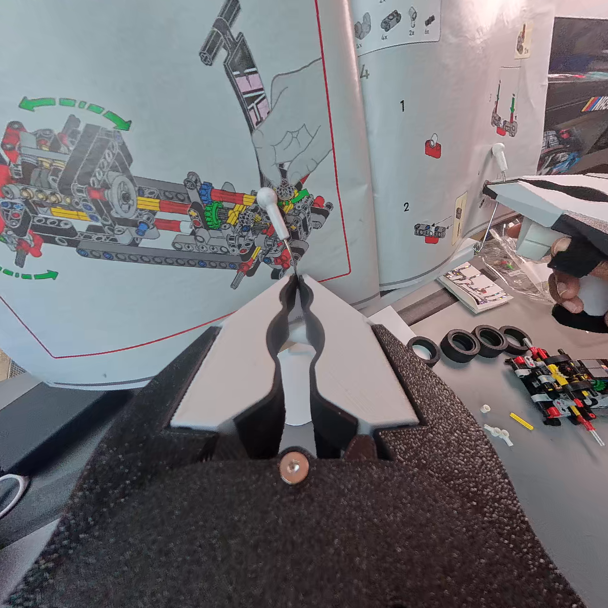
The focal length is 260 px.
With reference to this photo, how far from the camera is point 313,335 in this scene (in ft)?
0.350

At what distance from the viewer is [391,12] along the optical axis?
123 mm

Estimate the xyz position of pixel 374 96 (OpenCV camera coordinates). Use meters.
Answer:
(0.038, -0.112, 0.138)

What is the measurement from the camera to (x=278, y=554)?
41 mm

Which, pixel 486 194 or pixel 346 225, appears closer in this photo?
pixel 346 225

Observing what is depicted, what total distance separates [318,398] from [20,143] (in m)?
0.145

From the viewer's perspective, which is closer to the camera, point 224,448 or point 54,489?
point 224,448

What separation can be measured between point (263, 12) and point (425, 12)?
8.7 cm

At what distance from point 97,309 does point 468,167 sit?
10.28 inches

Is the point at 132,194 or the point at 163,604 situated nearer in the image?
the point at 163,604

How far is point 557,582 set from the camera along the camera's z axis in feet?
0.136

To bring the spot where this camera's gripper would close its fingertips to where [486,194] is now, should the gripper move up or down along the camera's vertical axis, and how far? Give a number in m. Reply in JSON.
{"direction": "up", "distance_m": 0.088}

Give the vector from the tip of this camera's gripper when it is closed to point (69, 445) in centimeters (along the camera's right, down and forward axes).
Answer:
(-24.4, 16.1, 11.3)

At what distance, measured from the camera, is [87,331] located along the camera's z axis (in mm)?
133

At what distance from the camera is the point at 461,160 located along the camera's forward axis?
0.597ft

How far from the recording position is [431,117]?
0.152 m

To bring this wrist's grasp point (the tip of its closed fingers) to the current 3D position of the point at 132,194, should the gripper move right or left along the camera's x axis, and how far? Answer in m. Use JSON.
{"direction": "left", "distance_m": 0.075}

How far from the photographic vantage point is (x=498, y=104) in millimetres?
215

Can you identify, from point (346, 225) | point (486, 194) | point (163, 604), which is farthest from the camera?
point (486, 194)

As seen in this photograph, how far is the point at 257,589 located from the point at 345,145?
160mm

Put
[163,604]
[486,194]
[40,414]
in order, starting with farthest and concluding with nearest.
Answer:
[40,414] > [486,194] > [163,604]

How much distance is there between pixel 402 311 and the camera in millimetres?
406

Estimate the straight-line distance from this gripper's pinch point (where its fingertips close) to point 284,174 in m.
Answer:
0.057

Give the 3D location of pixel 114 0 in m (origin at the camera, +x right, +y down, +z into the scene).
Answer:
(-0.066, -0.105, 0.089)

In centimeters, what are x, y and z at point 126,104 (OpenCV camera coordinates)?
(-7.0, -7.8, 10.0)

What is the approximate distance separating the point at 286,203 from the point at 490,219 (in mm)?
242

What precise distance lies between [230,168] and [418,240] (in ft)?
0.430
